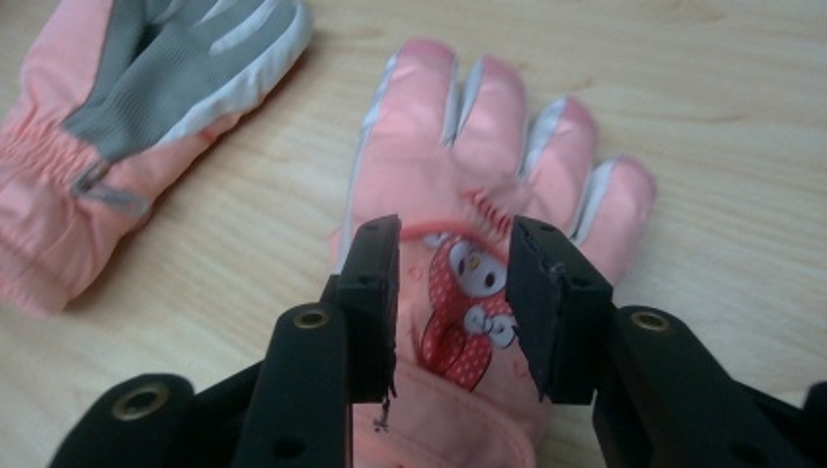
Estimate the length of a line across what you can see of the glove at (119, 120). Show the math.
Physical size: about 9.1 cm
Edge pixels: (35, 41), (179, 176)
Apparent size = sqrt((179 - 35)^2 + (176 - 41)^2) = 197 px
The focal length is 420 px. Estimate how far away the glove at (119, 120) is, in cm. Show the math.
Distance from the camera = focal length * physical size / apparent size = 420 * 9.1 / 197 = 19.4 cm
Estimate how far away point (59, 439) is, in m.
0.16
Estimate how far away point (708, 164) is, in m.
0.17
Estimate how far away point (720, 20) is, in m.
0.21
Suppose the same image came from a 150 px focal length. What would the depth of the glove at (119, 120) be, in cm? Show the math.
Distance from the camera = focal length * physical size / apparent size = 150 * 9.1 / 197 = 6.9 cm
